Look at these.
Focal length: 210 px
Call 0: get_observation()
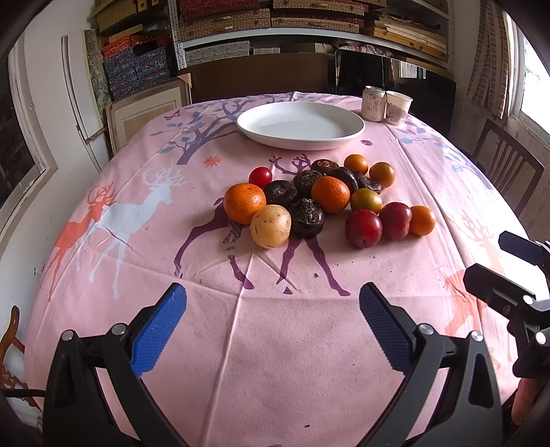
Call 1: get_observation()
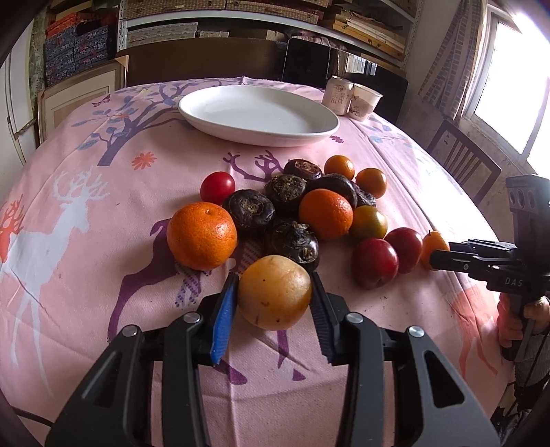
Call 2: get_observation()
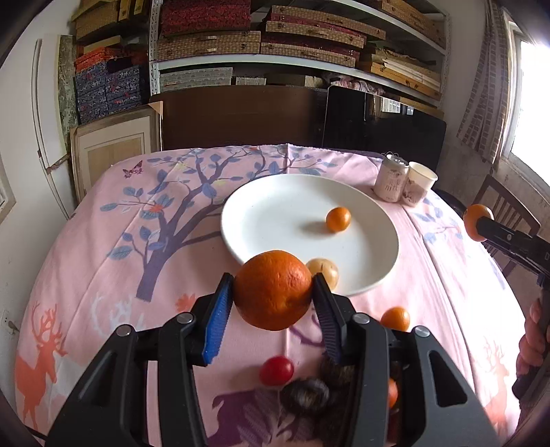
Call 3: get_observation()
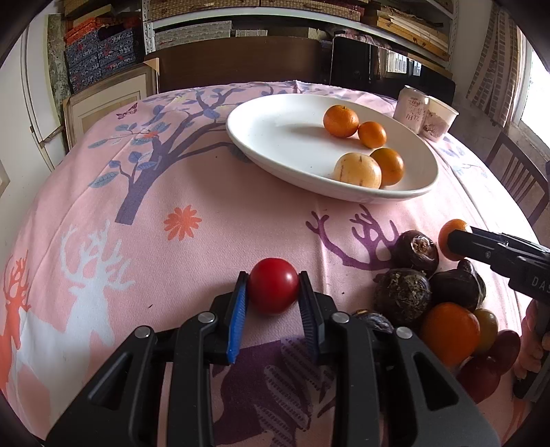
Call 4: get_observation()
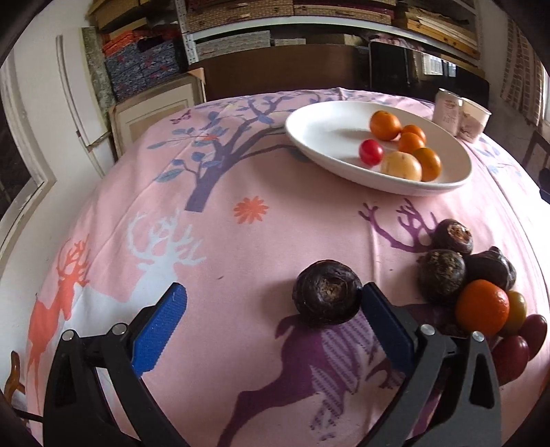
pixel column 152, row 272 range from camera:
154 millimeters
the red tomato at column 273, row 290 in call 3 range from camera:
103 millimeters
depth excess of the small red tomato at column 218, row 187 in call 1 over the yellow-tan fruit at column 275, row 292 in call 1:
67 millimeters
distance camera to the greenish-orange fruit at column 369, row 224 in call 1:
161 millimeters
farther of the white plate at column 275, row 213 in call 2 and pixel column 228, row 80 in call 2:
Pixel column 228, row 80 in call 2
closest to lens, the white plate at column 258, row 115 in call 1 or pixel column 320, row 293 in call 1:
Pixel column 320, row 293 in call 1
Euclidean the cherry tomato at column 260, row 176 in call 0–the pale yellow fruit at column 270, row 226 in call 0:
95 millimeters
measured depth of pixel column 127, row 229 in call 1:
149 millimeters
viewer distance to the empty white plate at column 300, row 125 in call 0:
418 millimeters
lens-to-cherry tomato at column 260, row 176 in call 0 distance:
262 millimeters
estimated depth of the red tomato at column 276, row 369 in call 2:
147 millimeters
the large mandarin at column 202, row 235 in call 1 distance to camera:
118 millimeters
